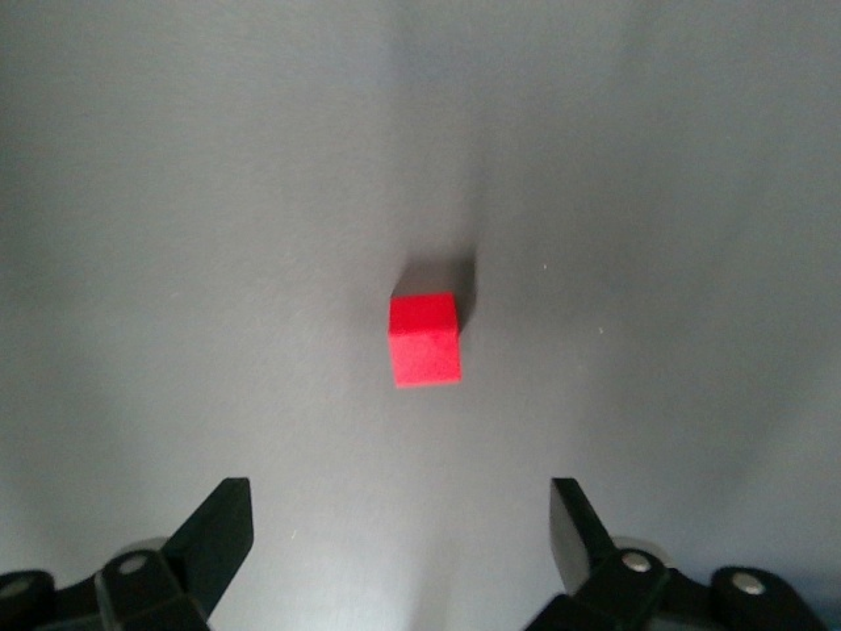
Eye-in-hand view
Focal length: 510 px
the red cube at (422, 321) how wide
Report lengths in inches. Roughly 1.3in
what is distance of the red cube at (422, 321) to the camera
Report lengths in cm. Roughly 26.0cm
